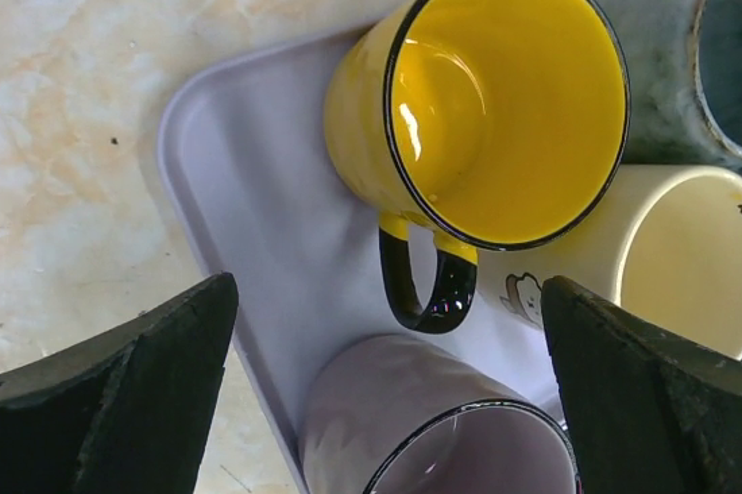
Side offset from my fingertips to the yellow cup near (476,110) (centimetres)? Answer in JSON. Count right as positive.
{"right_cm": 3.9}
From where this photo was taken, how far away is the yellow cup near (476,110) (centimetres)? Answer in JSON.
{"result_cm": 23.6}
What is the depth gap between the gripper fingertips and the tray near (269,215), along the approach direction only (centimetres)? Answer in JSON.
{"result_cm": 6.2}
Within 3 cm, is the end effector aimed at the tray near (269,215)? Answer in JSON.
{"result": false}
